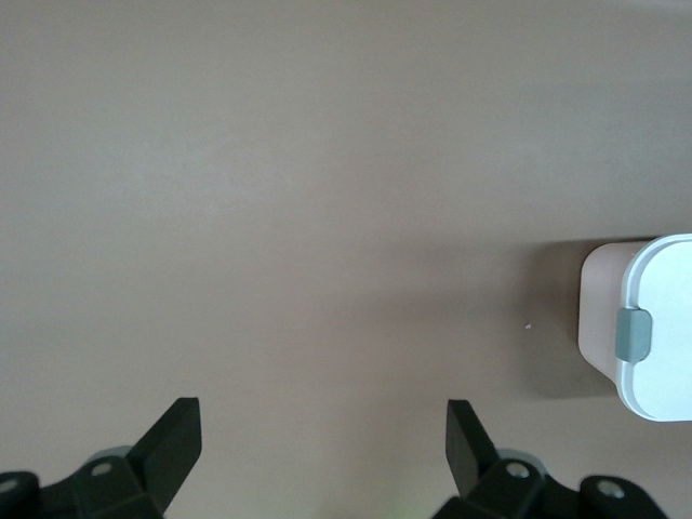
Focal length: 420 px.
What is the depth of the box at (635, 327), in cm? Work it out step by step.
Actual size ≈ 21.6 cm
Endpoints: (635, 242), (635, 412)
Apparent size = 412 - 242 = 170 px
Depth = focal length × actual size / apparent size = 420 × 21.6 / 170 = 53.4 cm
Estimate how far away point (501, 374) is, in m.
0.668
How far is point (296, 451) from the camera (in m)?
0.671
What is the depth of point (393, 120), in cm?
60.4
